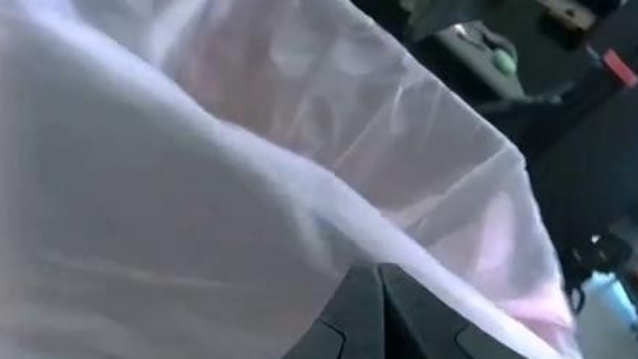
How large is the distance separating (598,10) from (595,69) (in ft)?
1.139

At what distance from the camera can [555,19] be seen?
1.007 feet

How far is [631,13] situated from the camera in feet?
1.805

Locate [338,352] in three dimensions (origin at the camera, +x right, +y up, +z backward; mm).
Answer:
(3, -24, -62)

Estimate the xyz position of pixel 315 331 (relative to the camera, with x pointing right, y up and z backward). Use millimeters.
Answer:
(-1, -23, -69)

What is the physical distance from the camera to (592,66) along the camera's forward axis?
1.924ft

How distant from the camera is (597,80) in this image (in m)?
0.582

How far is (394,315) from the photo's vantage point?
78mm

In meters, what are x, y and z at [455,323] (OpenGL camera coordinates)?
(0.021, -0.023, -0.071)

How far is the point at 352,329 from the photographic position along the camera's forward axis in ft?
0.228

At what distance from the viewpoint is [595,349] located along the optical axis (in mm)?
2659

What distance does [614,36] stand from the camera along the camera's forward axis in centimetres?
56.5

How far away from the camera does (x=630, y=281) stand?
3.579 metres
